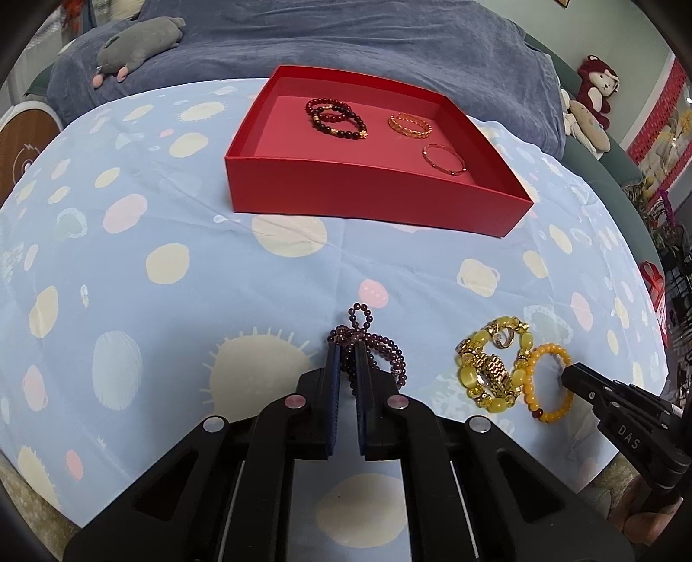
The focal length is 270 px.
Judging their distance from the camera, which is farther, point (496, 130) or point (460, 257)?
point (496, 130)

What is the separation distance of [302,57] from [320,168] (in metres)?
0.780

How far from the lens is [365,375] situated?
0.089m

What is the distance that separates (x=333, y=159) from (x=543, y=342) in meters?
0.247

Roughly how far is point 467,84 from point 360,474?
1177 millimetres

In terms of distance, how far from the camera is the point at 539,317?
0.601 ft

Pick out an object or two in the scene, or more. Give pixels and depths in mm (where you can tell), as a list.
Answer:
- purple bead bracelet (368, 346)
- red box (371, 212): 189 mm
- cloth (129, 259): 142 mm

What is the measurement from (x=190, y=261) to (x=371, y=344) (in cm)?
12.4

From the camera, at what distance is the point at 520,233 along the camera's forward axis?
9.29 inches

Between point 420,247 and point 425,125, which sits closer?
point 420,247

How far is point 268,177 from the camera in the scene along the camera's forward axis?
0.153 metres

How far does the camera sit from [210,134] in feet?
0.747

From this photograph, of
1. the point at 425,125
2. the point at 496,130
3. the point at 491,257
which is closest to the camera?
the point at 491,257

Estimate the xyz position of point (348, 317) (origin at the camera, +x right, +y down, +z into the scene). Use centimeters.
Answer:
(0.1, 2.1, 15.4)

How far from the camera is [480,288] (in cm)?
18.5

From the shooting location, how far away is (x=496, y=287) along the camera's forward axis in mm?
189

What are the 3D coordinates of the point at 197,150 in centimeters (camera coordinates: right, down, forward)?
(-14.7, -12.9, 21.0)

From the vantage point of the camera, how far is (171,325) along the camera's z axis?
0.424ft
